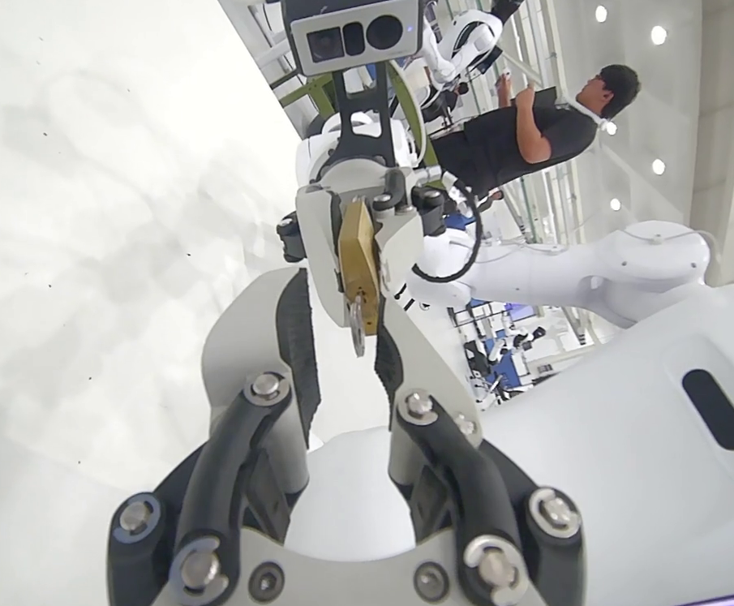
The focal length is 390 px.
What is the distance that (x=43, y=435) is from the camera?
17.6cm

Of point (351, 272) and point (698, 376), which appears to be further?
point (698, 376)

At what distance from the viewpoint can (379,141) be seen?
0.858 feet

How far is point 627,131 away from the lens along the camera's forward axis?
484.8 centimetres

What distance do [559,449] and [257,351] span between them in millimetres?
355

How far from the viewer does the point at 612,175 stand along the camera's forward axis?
5171 mm

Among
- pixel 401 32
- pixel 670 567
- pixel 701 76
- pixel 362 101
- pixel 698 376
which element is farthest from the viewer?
pixel 701 76

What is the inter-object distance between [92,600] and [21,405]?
0.10 m

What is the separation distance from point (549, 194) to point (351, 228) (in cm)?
598.2

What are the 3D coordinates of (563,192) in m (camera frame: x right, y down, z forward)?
(2.727, -1.532, 5.370)

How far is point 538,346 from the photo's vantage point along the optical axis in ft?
16.01

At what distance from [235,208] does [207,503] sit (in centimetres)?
38.7

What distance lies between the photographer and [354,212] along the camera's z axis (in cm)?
15.0

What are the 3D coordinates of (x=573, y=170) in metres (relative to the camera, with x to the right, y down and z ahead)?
(2.800, -1.796, 5.241)

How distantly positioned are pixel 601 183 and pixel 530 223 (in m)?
1.05

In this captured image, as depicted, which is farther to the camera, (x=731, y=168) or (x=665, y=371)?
(x=731, y=168)

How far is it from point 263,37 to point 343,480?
3042mm

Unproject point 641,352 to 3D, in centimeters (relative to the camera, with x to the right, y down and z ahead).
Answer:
(25.9, 4.7, 35.9)

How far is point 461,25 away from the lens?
86.41 inches

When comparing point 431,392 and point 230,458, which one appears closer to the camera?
point 230,458

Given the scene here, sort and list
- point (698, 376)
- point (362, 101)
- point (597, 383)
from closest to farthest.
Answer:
point (362, 101) < point (698, 376) < point (597, 383)

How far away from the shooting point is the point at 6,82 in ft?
0.70

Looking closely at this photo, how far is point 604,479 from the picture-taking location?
0.32 meters
